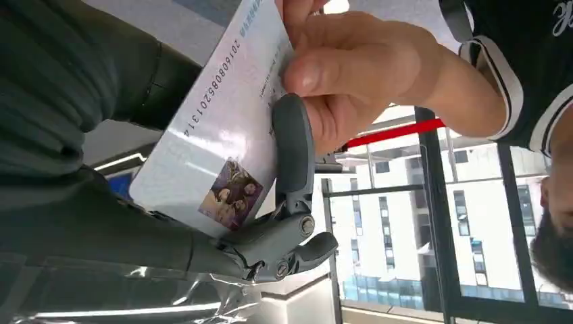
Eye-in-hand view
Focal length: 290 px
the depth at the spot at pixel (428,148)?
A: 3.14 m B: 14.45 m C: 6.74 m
A
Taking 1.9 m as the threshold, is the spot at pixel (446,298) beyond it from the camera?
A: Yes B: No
A
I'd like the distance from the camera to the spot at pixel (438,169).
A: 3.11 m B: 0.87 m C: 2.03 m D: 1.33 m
A
